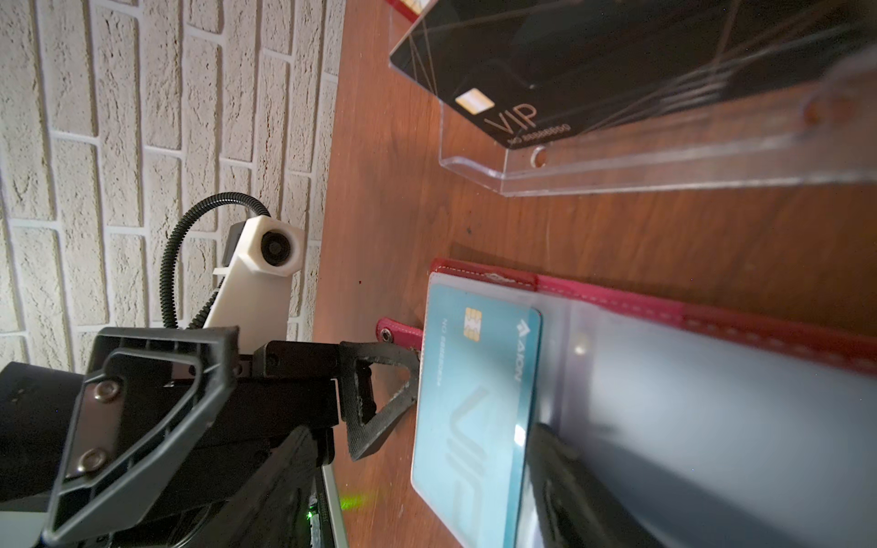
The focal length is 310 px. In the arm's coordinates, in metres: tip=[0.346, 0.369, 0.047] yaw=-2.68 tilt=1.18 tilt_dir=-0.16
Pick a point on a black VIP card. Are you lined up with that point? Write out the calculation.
Black VIP card: pixel (555, 69)
Where the gripper would land if lowered straight down: (474, 429)
Offset right in the image ≈ 0.045 m
Offset up in the image ≈ 0.090 m
Image right, in the arm's axes = (cos(yaw), sin(yaw)) = (cos(-2.68), sin(-2.68)) = (-0.895, -0.445)
Image up, in the arm's axes = (-sin(yaw), cos(yaw)) = (0.445, -0.895)
Move = offset right · image right + offset up · image up = 0.045 · (-0.895, -0.445) + 0.090 · (0.445, -0.895) = (0.000, -0.101) m
Goal = tip + move = (0.346, 0.369) + (0.000, -0.101) = (0.346, 0.268) m
Distance to move = √(0.000² + (-0.101)²) = 0.101 m
Lined up (within 0.02 m)? 0.101 ≥ 0.02, so no
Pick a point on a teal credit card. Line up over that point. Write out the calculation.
Teal credit card: pixel (479, 332)
Where the gripper would land if lowered straight down: (474, 429)
Offset right in the image ≈ 0.004 m
Offset up in the image ≈ 0.030 m
Image right, in the arm's axes = (cos(yaw), sin(yaw)) = (cos(-2.68), sin(-2.68)) = (-0.895, -0.445)
Image up, in the arm's axes = (-sin(yaw), cos(yaw)) = (0.445, -0.895)
Move = offset right · image right + offset up · image up = 0.004 · (-0.895, -0.445) + 0.030 · (0.445, -0.895) = (0.010, -0.029) m
Goal = tip + move = (0.346, 0.369) + (0.010, -0.029) = (0.356, 0.340) m
Distance to move = √(0.010² + (-0.029)²) = 0.031 m
Already lined up (within 0.02 m)? 0.031 ≥ 0.02, so no
